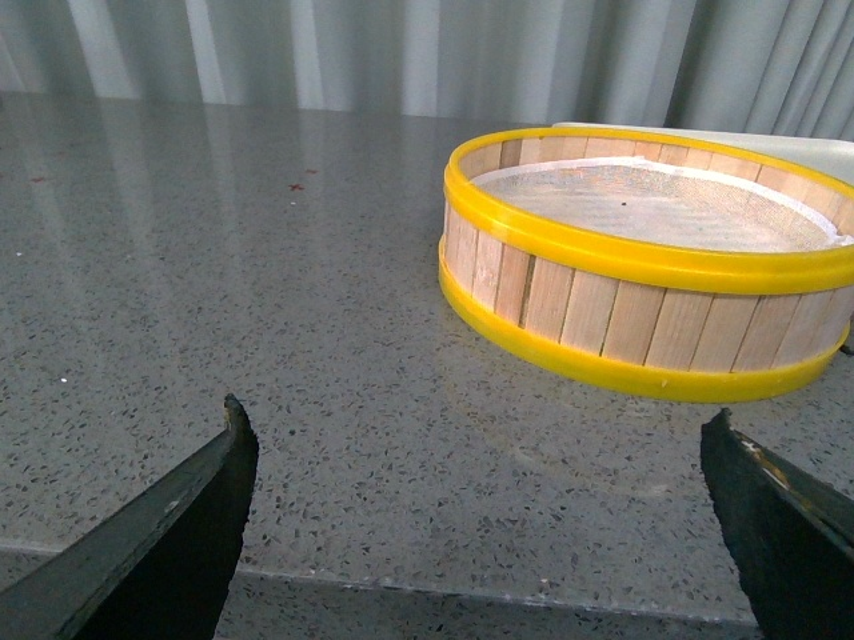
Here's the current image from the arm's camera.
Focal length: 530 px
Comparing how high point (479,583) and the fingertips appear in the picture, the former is lower.
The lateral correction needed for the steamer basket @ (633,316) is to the right.
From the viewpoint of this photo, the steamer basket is 8.2in away.
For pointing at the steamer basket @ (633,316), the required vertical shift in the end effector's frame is down.
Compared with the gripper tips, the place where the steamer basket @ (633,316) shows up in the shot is higher.
